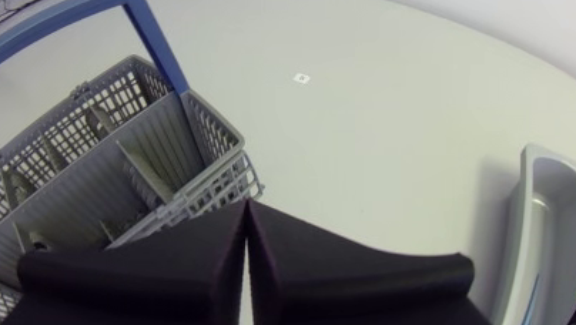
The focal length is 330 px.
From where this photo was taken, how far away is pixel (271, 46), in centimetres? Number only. 43.3
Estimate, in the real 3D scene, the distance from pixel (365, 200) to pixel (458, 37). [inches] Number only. 13.1
